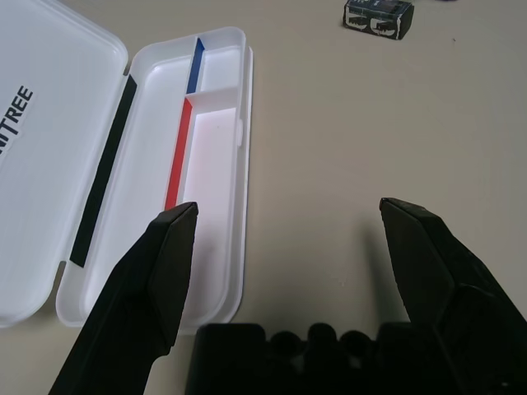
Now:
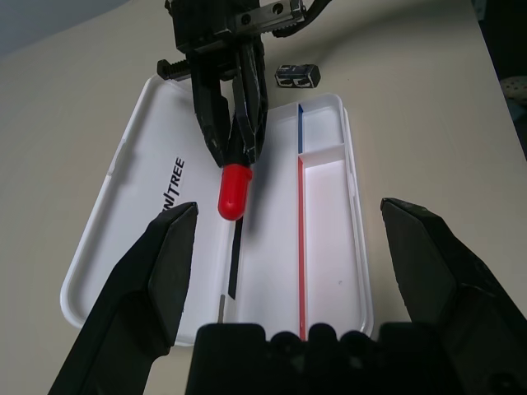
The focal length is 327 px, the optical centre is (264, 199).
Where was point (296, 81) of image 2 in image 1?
[372, 23]
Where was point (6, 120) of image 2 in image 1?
out of view
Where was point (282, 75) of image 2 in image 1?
[353, 9]
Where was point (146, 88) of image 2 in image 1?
out of view
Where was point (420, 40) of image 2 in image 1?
out of view
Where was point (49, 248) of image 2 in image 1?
out of view
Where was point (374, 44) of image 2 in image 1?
out of view
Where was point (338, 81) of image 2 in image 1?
[436, 39]
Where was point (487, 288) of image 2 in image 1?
on the gripper
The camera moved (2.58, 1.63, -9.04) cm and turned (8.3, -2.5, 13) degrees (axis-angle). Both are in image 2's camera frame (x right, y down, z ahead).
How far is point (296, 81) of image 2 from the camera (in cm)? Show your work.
In image 1: (372, 23)
Lens distortion: small
With the camera's turn undone = (372, 23) rotated by (-8.3, 2.5, -13) degrees = (345, 58)
Parallax in x = 345 - 296 = 49 px
Pixels from centre = 345 - 264 = 81 px
Depth = (focal length * move right - pixels from centre * move ahead) / parallax = (327 * 2.58 - 81 * (-9.04)) / 49 = (843.66 - (-732.24)) / 49 = 1575.9 / 49 = 32.2 cm
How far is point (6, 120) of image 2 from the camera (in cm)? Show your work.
In image 1: out of view, so can't triangulate
Depth by eye ≈ 57.5 cm
